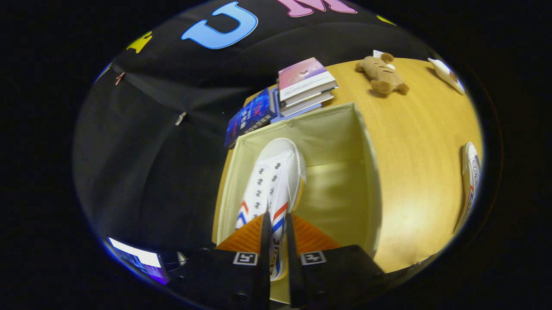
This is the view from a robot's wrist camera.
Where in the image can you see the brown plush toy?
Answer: [381, 74]
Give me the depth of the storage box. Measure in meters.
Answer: About 0.172 m.
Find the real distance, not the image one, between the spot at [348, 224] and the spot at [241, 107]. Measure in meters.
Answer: About 0.875 m.
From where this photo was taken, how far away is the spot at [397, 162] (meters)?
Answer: About 0.208 m.
